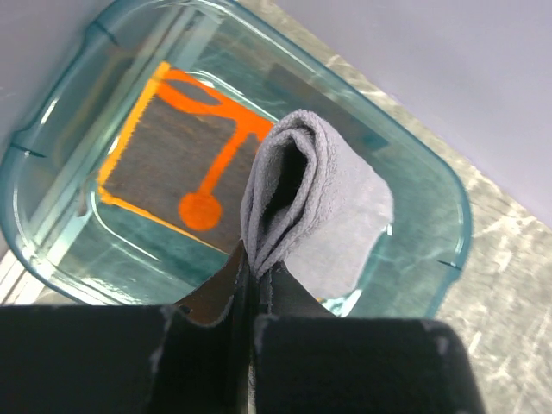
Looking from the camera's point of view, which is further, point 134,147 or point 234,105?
point 234,105

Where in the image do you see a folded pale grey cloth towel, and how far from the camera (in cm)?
(321, 194), 12.7 cm

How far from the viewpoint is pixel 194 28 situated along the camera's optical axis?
0.314 metres

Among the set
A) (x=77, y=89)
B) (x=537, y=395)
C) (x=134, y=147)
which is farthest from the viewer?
(x=537, y=395)

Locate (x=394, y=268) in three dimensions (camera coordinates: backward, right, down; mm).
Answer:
(-392, 140, 69)

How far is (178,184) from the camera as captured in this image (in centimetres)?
31.1

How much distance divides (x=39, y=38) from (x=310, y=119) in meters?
0.181

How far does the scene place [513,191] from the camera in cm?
41.6

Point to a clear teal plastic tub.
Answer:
(454, 200)

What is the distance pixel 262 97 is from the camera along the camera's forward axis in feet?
1.127

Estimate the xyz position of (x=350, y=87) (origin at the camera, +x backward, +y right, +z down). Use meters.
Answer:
(-0.283, 0.064, -0.102)

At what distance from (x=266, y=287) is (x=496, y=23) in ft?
0.838

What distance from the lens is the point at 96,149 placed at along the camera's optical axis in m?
0.313

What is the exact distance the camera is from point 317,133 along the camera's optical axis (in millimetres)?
123

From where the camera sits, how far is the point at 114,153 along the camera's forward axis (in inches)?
11.60

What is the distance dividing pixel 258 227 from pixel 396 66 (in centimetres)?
28.3

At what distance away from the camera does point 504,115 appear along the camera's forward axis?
306 millimetres

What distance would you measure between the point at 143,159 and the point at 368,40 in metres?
0.238

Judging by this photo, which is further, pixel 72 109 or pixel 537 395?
pixel 537 395
